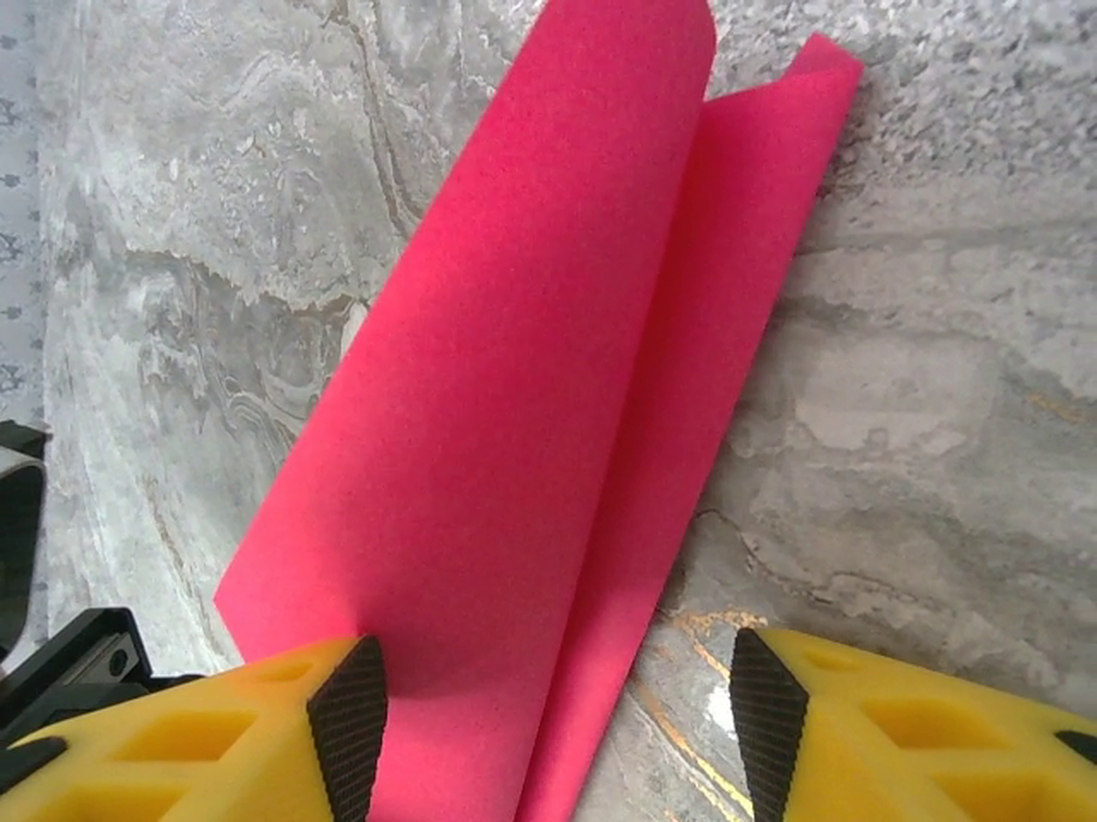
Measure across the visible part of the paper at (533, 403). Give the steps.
True size ≈ 5.0 cm
Edge pixels: (360, 333), (705, 473)
Size in the image = √((705 − 360)² + (473 − 333)²) = 372 px
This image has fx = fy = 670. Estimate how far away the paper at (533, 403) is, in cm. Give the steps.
Distance = focal length × true size ÷ size in the image = 670 × 5.0 ÷ 372 = 9.0 cm
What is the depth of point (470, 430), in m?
0.08
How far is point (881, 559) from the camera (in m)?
0.09
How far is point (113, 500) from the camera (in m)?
0.39
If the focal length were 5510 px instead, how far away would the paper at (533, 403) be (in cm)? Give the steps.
Distance = focal length × true size ÷ size in the image = 5510 × 5.0 ÷ 372 = 74.1 cm
